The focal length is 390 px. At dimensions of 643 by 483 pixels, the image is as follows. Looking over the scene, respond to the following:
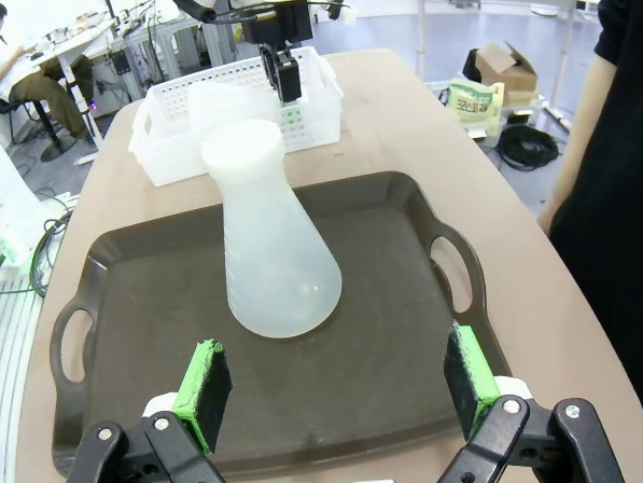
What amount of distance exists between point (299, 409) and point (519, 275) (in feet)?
0.79

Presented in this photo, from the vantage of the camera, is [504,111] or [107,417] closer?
[107,417]

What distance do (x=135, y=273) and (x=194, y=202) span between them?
4.78 inches

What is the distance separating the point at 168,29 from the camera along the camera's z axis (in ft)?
5.98

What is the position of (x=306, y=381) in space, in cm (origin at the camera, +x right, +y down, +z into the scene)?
(-1.2, 11.2, 30.2)

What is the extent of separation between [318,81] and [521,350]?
1.638 ft

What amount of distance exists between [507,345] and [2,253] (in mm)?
880

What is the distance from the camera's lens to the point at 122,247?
42.4 cm

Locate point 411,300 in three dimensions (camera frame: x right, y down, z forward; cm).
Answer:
(8.1, 5.2, 34.1)

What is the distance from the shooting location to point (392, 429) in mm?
266

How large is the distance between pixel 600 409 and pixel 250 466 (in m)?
0.29

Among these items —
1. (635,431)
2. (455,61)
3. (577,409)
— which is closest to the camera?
(577,409)

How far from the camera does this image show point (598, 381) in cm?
26.4

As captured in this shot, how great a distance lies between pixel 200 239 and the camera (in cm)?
42.5

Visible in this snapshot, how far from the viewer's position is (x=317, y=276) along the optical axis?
31.1 cm

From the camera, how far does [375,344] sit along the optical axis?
0.32 metres

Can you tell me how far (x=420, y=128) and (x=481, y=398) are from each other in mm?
495

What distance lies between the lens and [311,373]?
306 millimetres

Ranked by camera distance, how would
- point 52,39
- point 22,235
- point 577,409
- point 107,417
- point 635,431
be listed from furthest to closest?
point 52,39, point 22,235, point 107,417, point 635,431, point 577,409

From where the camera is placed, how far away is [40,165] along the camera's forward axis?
2.46m

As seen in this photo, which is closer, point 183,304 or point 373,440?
point 373,440

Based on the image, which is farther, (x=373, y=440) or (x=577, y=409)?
(x=373, y=440)

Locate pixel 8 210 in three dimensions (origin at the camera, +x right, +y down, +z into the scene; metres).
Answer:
(-0.615, -0.066, 0.591)
